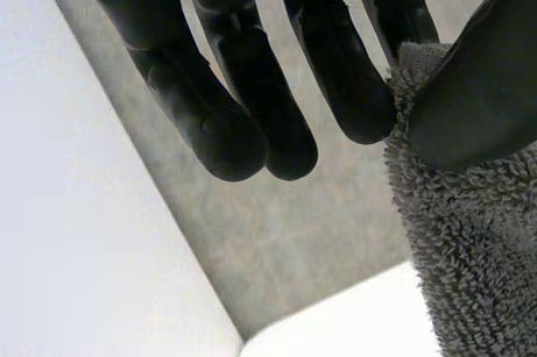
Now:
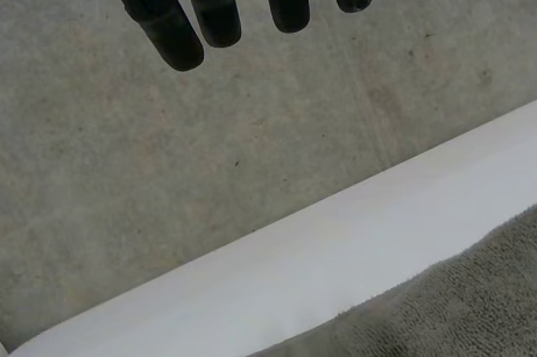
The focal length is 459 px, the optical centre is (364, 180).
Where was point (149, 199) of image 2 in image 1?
[340, 225]
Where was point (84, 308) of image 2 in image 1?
[292, 311]
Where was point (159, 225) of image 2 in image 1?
[347, 246]
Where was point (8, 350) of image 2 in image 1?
[244, 339]
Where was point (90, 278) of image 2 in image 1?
[296, 287]
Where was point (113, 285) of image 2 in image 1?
[313, 294]
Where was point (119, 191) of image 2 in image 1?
[317, 218]
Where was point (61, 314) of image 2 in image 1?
[276, 314]
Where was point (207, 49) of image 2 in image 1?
hidden
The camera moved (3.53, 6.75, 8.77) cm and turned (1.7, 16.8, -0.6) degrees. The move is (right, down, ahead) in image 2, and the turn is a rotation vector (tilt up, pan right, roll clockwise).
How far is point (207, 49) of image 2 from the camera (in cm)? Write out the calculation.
In image 1: hidden, so can't triangulate
Estimated depth ≈ 61.3 cm
